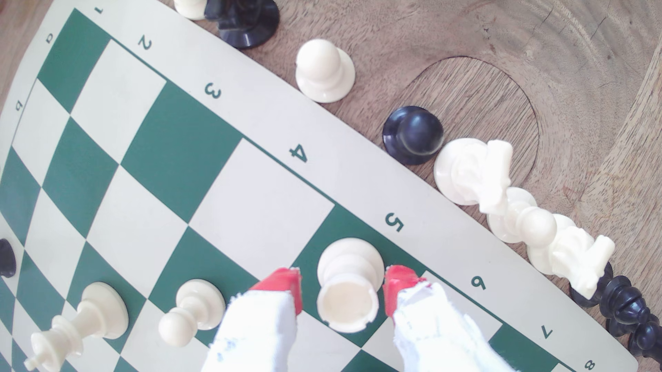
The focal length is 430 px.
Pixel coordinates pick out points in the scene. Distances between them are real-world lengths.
Between the spot at pixel (157, 53) and the spot at pixel (541, 215), the distance is 141 mm.
Looking through the camera, the spot at pixel (90, 340) is about 149 mm away.
Compared with the spot at pixel (541, 215), the spot at pixel (457, 65) is farther from the lens by 24 mm.
Measured point to point, the spot at pixel (90, 340) and the spot at pixel (282, 113) are 136 mm apart.
The distance from the spot at pixel (77, 213) to the spot at pixel (104, 287) is 33 mm.
The spot at pixel (77, 213) appears at a camera distance of 143 mm.
The distance from the camera to the spot at pixel (157, 53) comes out to 135 mm.
